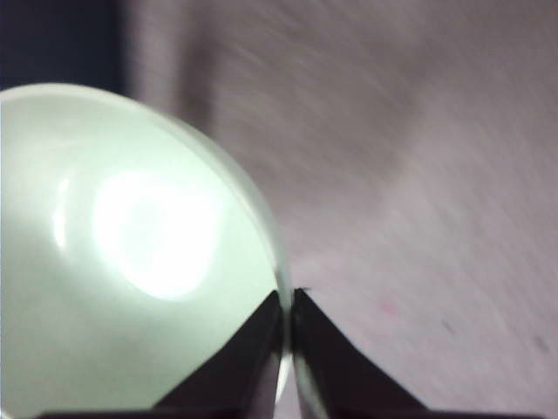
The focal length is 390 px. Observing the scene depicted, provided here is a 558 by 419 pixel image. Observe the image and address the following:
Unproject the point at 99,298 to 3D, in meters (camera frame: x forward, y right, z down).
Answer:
(0.170, -0.080, 0.039)

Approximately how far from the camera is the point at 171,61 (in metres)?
0.233

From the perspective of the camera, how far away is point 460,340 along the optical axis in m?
0.244

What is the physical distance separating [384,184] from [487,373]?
5.34 inches

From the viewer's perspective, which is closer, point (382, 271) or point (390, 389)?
point (390, 389)

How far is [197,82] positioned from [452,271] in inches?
7.41

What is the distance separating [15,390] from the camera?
0.452ft

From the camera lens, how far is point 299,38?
0.219 meters

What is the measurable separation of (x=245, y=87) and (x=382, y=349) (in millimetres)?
184

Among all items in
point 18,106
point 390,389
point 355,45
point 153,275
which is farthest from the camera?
point 355,45

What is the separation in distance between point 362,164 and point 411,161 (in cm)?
2.8

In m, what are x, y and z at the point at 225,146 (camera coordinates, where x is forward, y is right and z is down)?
(0.240, -0.037, -0.038)

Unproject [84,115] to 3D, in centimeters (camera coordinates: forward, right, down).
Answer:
(13.1, -6.7, -3.1)

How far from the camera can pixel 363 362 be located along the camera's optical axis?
0.082m

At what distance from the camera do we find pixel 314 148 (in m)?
0.232

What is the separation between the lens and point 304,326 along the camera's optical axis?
0.322ft

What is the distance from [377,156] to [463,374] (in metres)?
0.148

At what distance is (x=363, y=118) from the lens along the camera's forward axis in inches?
8.80

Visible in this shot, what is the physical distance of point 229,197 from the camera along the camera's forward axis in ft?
0.477

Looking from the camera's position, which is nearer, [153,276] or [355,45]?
[153,276]

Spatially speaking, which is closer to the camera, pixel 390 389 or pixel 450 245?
pixel 390 389

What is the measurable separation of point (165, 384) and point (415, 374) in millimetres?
169

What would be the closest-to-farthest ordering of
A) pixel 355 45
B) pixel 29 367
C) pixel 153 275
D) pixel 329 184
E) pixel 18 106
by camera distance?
pixel 18 106, pixel 29 367, pixel 153 275, pixel 355 45, pixel 329 184
